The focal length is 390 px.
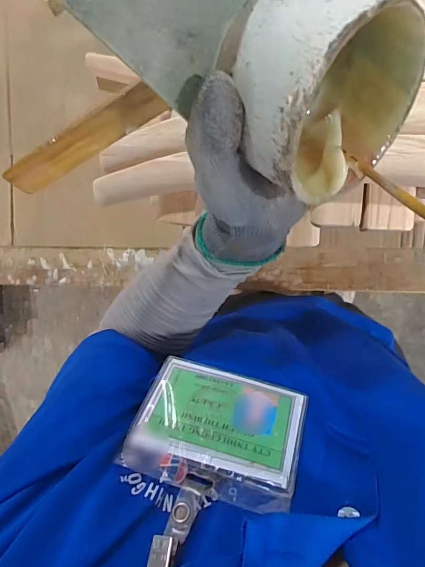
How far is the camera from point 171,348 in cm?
33.9

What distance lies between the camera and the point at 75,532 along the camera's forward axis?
0.188m

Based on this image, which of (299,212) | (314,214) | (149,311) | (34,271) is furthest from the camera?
(34,271)

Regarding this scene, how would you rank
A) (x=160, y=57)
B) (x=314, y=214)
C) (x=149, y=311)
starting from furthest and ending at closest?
(x=314, y=214)
(x=149, y=311)
(x=160, y=57)

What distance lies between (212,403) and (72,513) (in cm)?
9.9

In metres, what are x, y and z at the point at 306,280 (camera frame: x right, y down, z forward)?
(0.137, -0.005, 0.572)

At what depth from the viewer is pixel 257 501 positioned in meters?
0.208

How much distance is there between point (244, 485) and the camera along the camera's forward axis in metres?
0.214

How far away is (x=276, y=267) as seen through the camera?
57.2 cm

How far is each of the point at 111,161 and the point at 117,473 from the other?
0.898 feet

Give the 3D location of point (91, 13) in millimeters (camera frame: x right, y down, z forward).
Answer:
(-37, -82, 120)

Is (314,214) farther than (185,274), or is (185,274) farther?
(314,214)

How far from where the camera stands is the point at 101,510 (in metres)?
0.198

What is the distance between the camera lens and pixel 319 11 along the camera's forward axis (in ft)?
0.440

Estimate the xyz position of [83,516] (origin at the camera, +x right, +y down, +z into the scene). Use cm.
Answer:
(-6.4, 11.5, 19.5)

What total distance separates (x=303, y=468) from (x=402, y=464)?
0.219 feet

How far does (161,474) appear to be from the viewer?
21.8cm

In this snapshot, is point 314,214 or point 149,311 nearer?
point 149,311

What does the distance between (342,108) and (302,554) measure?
21.9 cm

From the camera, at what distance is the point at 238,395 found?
25.9 cm

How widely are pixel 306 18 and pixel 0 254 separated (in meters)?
0.637

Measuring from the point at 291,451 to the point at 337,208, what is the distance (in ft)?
0.742
